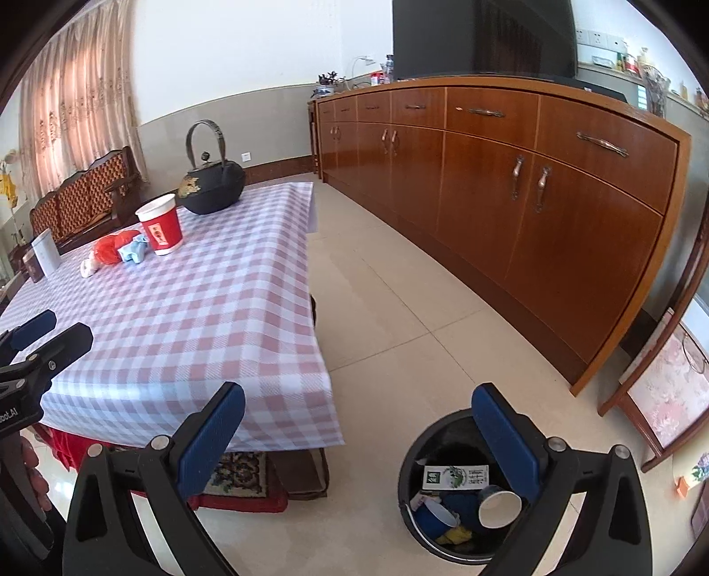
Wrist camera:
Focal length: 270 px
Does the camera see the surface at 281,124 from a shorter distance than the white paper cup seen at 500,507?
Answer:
No
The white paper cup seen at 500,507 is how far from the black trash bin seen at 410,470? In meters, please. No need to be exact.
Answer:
Approx. 0.21 meters
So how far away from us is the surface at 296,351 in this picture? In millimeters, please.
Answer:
Approx. 211 millimeters
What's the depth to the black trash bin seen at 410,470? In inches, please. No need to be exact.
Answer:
Approx. 12 inches
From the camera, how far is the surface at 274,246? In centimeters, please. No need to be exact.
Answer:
Approx. 32 centimeters
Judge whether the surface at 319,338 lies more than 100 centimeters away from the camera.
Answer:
No
